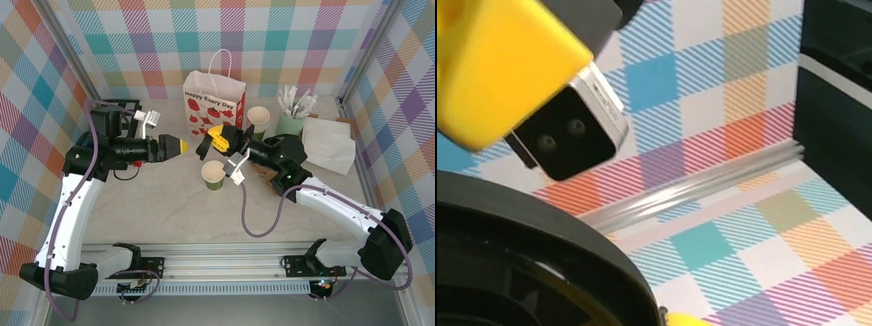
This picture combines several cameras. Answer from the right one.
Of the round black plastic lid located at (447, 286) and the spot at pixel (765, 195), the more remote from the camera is the spot at pixel (765, 195).
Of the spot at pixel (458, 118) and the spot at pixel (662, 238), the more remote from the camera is the spot at pixel (662, 238).
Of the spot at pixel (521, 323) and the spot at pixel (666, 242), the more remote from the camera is the spot at pixel (666, 242).
